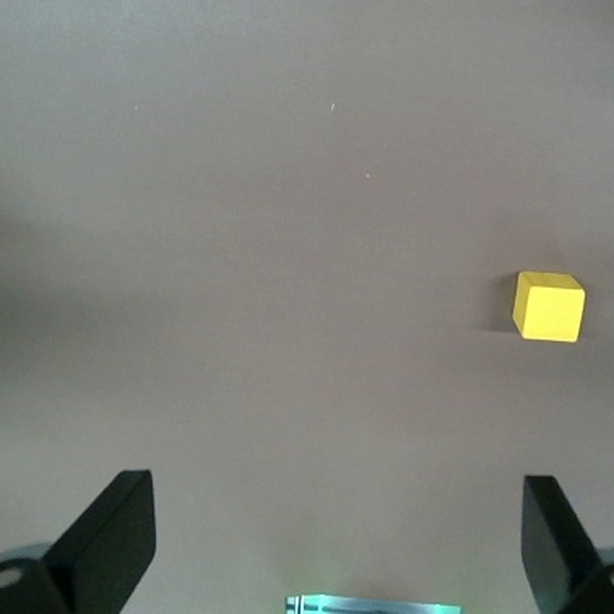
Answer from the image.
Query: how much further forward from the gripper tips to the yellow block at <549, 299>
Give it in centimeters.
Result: The gripper's remaining advance to be level with the yellow block at <549, 299> is 38.2 centimeters.
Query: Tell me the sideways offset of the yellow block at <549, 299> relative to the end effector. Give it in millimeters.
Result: To be in line with the yellow block at <549, 299>, the fingertips should slide 157 millimeters to the right.
